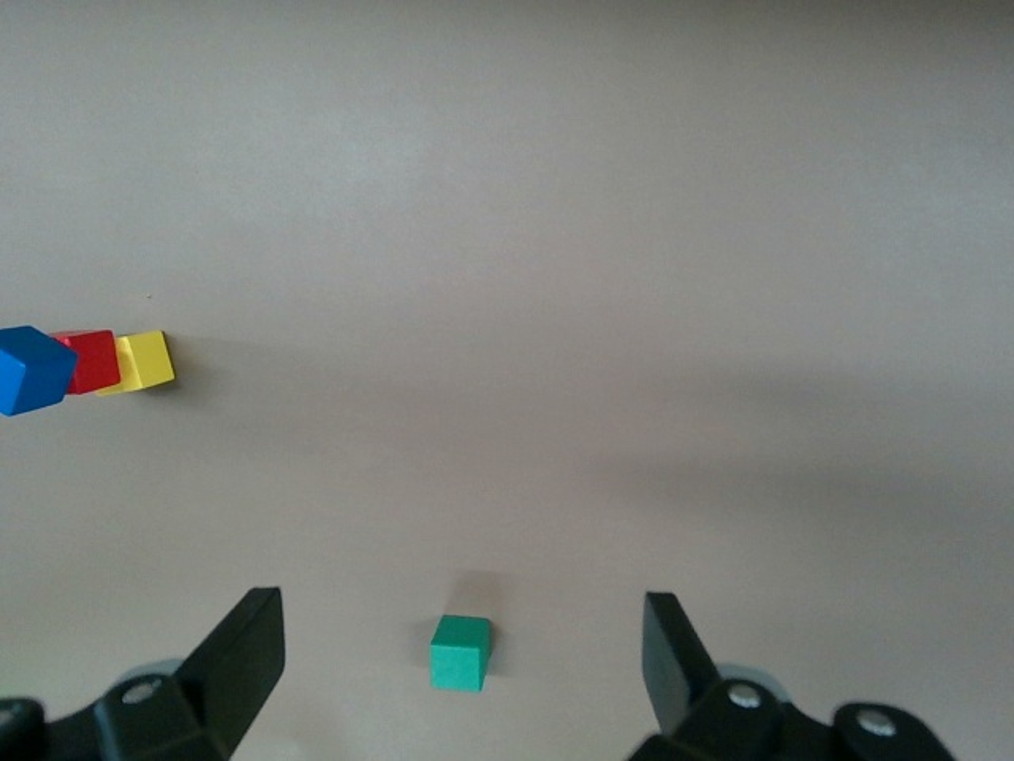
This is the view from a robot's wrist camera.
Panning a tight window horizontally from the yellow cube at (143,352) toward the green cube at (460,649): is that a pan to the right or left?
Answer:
Right
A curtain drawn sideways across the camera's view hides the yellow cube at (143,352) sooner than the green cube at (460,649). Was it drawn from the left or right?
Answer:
Left
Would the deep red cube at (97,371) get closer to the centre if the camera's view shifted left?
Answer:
Yes
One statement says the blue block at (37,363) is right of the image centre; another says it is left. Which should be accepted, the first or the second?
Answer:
The second
